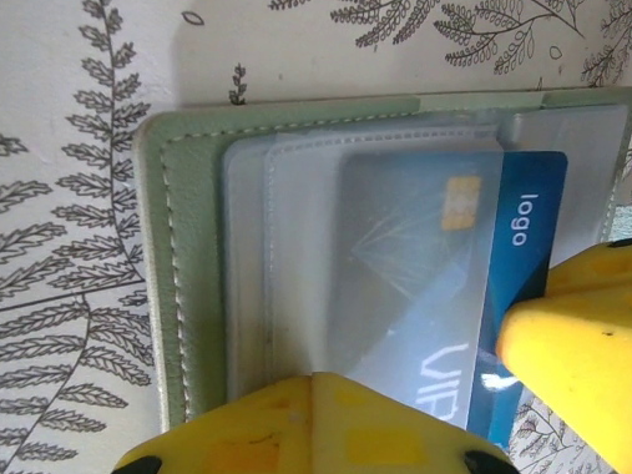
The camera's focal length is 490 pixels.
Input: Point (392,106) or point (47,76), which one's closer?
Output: The nearer one is point (47,76).
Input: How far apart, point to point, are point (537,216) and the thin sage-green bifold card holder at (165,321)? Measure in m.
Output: roughly 0.080 metres
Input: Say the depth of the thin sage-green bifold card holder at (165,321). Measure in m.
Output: Maybe 0.077 metres.
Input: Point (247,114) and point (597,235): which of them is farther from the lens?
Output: Point (597,235) is further away.
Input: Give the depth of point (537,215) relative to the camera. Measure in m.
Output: Approximately 0.106 metres.
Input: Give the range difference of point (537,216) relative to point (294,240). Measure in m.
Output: About 0.022 metres further away.
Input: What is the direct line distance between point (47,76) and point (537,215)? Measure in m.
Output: Straight line: 0.095 metres.
